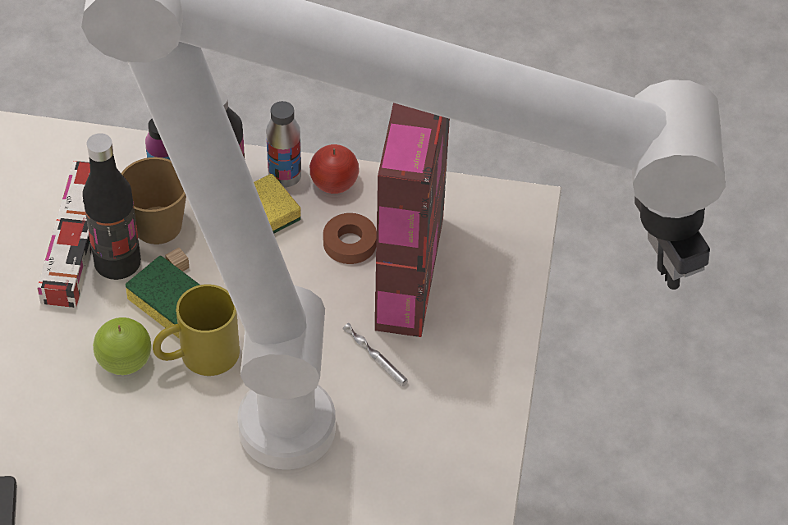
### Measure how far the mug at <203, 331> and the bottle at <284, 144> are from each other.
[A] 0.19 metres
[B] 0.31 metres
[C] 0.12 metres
B

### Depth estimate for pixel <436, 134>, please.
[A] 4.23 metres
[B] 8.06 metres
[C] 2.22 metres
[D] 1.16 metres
C

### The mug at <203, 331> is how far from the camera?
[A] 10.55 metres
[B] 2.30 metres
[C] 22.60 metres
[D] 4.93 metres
B

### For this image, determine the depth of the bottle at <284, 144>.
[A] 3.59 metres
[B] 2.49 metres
B

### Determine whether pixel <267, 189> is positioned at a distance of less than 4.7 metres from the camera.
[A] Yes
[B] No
A

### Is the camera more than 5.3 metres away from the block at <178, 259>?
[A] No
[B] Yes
A

